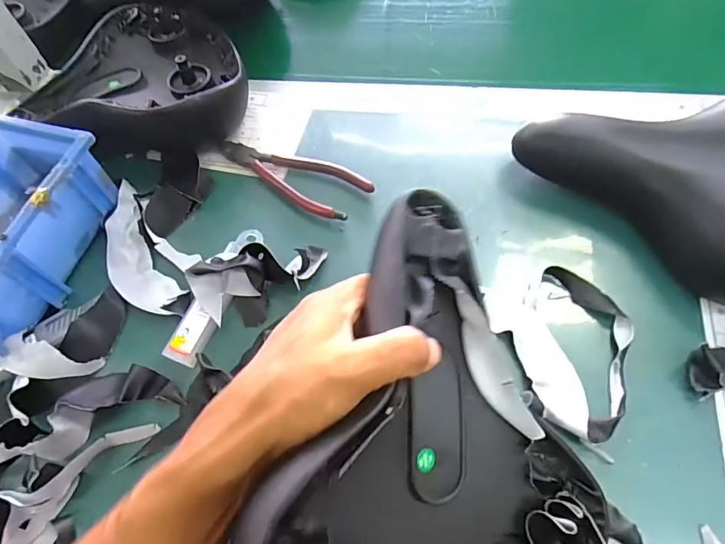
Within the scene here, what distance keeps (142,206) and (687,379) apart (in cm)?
44.6

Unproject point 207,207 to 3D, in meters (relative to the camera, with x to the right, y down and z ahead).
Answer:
(-0.144, -0.060, 0.409)

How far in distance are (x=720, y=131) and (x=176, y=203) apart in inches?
17.21

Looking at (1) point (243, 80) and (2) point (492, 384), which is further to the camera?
(1) point (243, 80)

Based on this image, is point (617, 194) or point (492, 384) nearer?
point (492, 384)

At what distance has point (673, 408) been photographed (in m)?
0.312

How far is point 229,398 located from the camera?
0.652 ft

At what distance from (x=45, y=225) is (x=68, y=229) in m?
0.024

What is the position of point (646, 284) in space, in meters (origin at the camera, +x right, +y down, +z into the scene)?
(0.212, 0.010, 0.353)

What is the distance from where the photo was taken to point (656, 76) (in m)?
1.114

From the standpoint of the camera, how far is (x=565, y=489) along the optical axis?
0.242 m

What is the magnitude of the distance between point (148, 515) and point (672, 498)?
30.3 centimetres

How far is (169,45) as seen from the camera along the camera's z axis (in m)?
0.468

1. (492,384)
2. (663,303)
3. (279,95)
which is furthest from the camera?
(279,95)

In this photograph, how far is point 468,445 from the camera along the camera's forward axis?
0.755 ft

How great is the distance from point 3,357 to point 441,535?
0.342m

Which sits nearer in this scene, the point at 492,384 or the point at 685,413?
the point at 492,384

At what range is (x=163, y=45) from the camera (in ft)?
1.532

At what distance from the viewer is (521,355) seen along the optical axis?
0.329m

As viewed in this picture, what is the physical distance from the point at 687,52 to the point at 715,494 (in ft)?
3.733

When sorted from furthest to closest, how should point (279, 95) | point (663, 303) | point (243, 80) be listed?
point (279, 95)
point (243, 80)
point (663, 303)

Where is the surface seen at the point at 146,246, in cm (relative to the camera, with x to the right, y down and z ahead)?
(-19.2, -2.3, 38.7)

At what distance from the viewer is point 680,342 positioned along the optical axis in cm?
33.7
